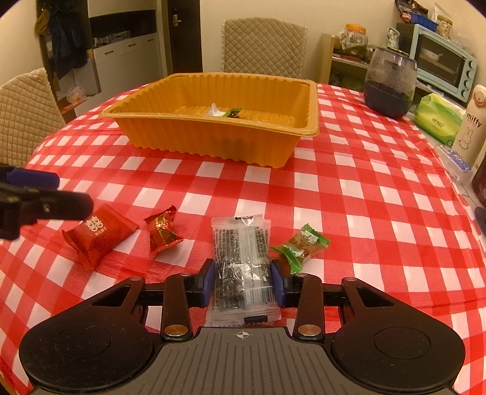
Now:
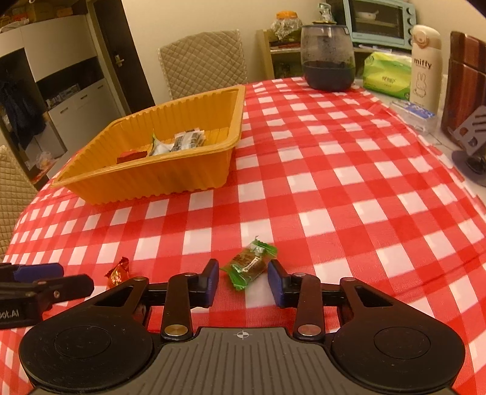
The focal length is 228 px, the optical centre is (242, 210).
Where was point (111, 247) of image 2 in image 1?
[152, 192]
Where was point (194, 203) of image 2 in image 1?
[250, 175]
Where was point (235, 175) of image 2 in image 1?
[292, 162]
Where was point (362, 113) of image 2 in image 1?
[409, 145]
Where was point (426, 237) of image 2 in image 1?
[442, 269]
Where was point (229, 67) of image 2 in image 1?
[287, 59]
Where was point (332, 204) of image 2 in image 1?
[374, 215]
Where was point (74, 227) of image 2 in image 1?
[110, 163]
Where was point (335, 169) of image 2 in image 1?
[380, 187]
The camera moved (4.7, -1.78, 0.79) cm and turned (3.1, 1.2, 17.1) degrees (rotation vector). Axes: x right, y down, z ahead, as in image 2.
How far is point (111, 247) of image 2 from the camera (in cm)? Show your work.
Same point in image 1: (152, 192)
Lens distortion: too large to triangulate
Depth ≈ 22.5 cm
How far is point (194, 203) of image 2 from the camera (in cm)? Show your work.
Same point in image 1: (250, 175)
Lens distortion: small
With the camera's turn undone = (250, 175) rotated by (-3.1, -1.2, -17.1) degrees = (237, 187)
Disparity in x = 237 - 194 = 43 px
Pixels from centre = 237 - 242 = -5 px
Depth = (focal length × move right - pixels from centre × move ahead) / disparity = (228 × 4.7 - (-5) × 0.79) / 43 = (1071.6 - (-3.95)) / 43 = 1075.55 / 43 = 25.0 cm
